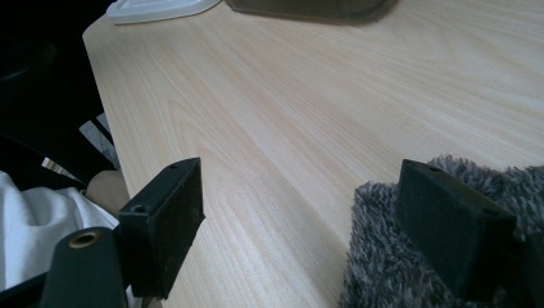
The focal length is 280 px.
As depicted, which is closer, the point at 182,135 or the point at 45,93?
the point at 182,135

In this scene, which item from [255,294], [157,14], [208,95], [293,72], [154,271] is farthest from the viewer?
[157,14]

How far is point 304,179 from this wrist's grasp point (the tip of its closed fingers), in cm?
6.2

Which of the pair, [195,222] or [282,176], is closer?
[195,222]

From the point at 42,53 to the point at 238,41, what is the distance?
11.19 inches

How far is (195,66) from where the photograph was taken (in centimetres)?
28.5

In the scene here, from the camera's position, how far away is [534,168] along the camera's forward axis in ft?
0.36

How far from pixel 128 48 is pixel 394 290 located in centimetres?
40.3

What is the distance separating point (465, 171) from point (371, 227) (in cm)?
4.5

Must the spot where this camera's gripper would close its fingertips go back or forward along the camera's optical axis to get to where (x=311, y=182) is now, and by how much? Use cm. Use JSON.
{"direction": "forward", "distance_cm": 5.7}

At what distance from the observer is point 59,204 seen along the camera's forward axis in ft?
1.02

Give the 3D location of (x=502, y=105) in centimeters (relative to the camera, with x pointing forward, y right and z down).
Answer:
(14.9, 12.5, -2.6)

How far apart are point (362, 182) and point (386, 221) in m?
0.04

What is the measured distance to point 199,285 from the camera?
6.40 inches

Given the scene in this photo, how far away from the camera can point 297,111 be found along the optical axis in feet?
0.67

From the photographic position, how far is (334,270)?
0.458ft

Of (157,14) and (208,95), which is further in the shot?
(157,14)

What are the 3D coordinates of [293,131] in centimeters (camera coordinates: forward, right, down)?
(19.4, 1.5, -1.6)

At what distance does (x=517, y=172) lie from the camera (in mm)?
100

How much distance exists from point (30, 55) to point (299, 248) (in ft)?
1.40

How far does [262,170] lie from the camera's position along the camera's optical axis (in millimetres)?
188

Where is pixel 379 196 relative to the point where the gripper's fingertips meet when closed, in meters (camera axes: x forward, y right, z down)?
(0.014, 0.040, 0.011)

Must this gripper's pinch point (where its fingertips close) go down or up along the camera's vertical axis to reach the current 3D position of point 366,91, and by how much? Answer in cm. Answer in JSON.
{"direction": "up", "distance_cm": 5.1}

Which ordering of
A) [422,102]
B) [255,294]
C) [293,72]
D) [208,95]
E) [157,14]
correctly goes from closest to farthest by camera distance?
[255,294] → [422,102] → [293,72] → [208,95] → [157,14]

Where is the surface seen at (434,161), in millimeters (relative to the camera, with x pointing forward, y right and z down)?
(124, 73, 3)

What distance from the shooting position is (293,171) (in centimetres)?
17.8

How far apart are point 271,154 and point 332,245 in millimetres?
74
